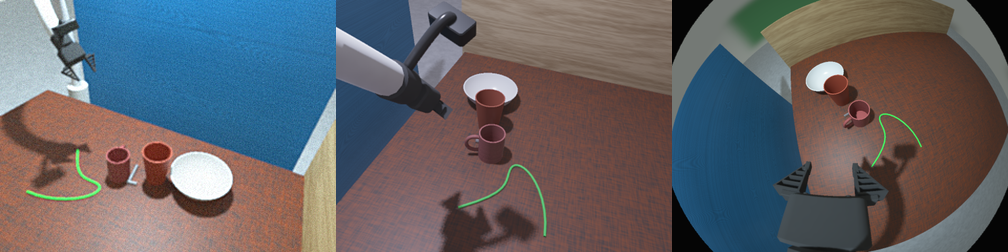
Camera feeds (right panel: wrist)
Query: What depth does the camera see the bowl at (822,74) at?
Result: 511 millimetres
Query: Let me know the depth of the cup at (836,87).
Result: 416 millimetres
Query: Which one is more in the foreground, point (787,136) or the mug at (858,112)?
Result: the mug at (858,112)
Query: Does point (792,122) lie farther from the camera than point (848,28)? Answer yes or no.
Result: yes
Query: Who's farther from the camera here, point (810,128) or point (921,127)?
Result: point (810,128)
Query: i need the depth for point (904,180)
Result: 308 millimetres
